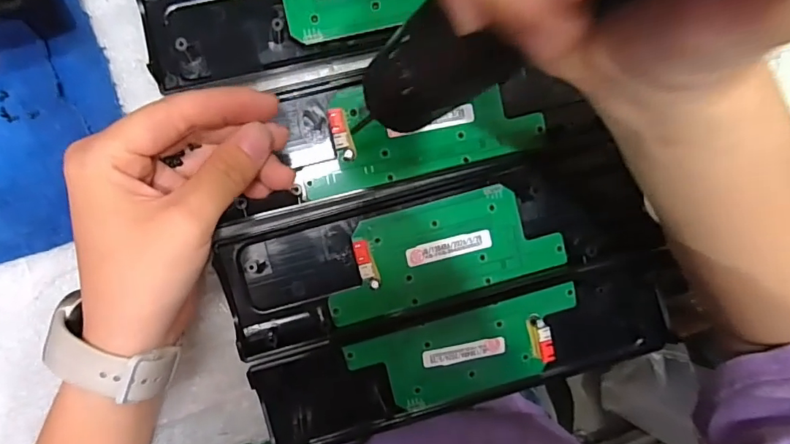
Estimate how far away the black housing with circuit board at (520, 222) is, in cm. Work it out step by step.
Edges: (226, 298), (633, 188)
True size ≈ 23.8 cm
Size in pixels = √((633 − 226)² + (298 − 188)²) = 422 px
Focal length ≈ 490 px
Distance from the camera = focal length × true size / size in pixels = 490 × 23.8 / 422 = 27.6 cm
